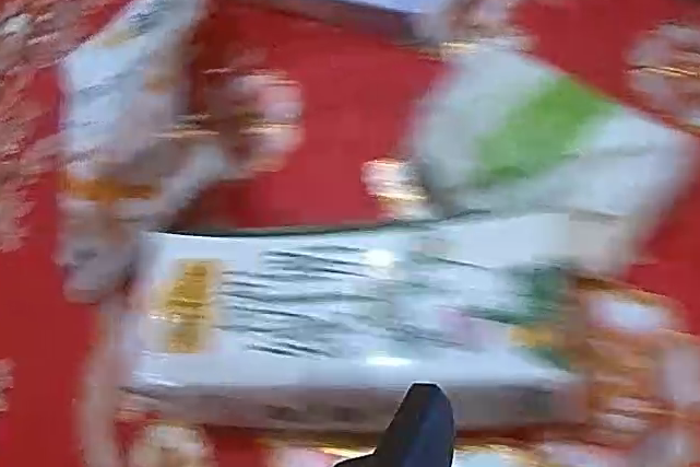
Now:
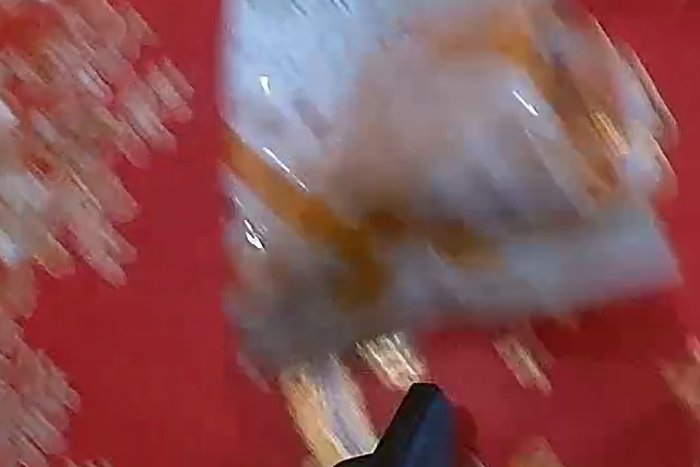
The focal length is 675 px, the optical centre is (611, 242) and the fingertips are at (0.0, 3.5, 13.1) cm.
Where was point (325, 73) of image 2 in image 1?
[110, 124]
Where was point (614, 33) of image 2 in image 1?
[277, 66]
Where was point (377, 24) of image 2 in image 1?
[134, 92]
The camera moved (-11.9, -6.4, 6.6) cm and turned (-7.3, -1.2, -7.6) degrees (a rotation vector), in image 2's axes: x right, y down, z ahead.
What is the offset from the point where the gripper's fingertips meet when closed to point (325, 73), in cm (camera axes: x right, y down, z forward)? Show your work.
Same point in image 1: (110, 124)
Lens distortion: too large to triangulate
Depth by eye ~ 13.9 cm
Right of the camera ~ -6.4 cm
Down from the camera ~ -3.8 cm
Offset = (right, down, depth) - fingertips = (-6.4, -3.8, 13.9) - (0.0, 3.5, 13.1) = (-6.4, -7.3, 0.8) cm
Is that point where the fingertips would close? no
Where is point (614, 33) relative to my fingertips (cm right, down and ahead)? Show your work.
Same point in image 1: (277, 66)
Lens distortion: too large to triangulate
Depth by eye ~ 17.0 cm
Right of the camera = (x - centre x) * depth / focal length = (614 - 611) * 17.0 / 675 = 0.1 cm
Down from the camera = (y - centre y) * depth / focal length = (33 - 242) * 17.0 / 675 = -5.3 cm
Offset = (right, down, depth) - fingertips = (0.1, -5.3, 17.0) - (0.0, 3.5, 13.1) = (0.1, -8.8, 3.9) cm
Is that point where the fingertips would close? no
